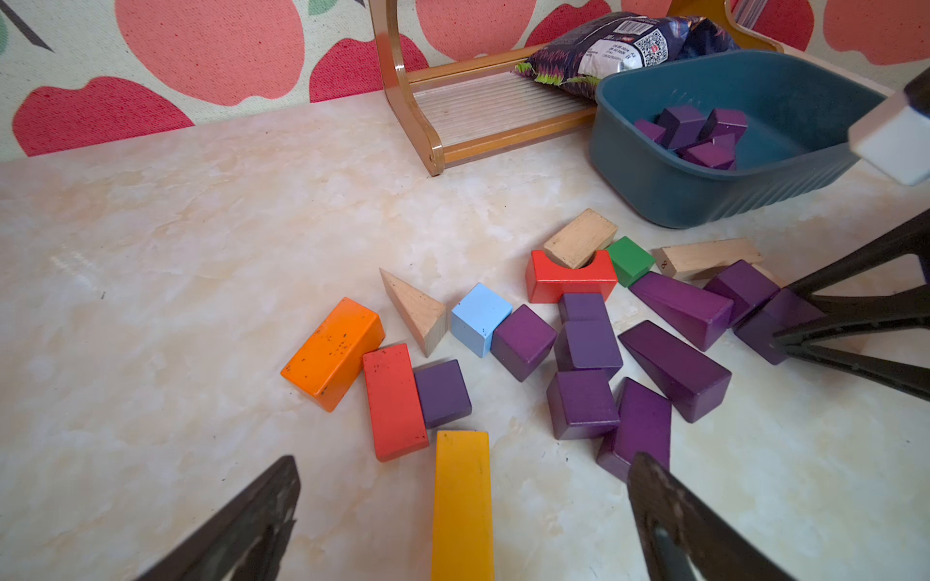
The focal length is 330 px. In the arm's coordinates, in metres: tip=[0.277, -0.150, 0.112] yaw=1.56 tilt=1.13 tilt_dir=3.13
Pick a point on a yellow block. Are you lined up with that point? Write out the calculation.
Yellow block: pixel (461, 502)
Spot straight below the gripper: (460, 503)
Error right in the image ≈ 0.001 m
Error up in the image ≈ 0.001 m
Image right, in the arm's axes = (cos(yaw), sin(yaw)) = (cos(1.56), sin(1.56)) = (0.011, 1.000)
Image up, in the arm's axes = (-sin(yaw), cos(yaw)) = (-1.000, 0.011)
Move = error right · image right + error up · image up = 0.001 · (0.011, 1.000) + 0.001 · (-1.000, 0.011) = (-0.001, 0.001) m
Goal = tip + move = (0.277, -0.150) + (-0.001, 0.001) = (0.276, -0.149) m
Length of the move = √((-0.001)² + 0.001²) = 0.001 m
Lined up (within 0.02 m)? 0.001 < 0.02, so yes
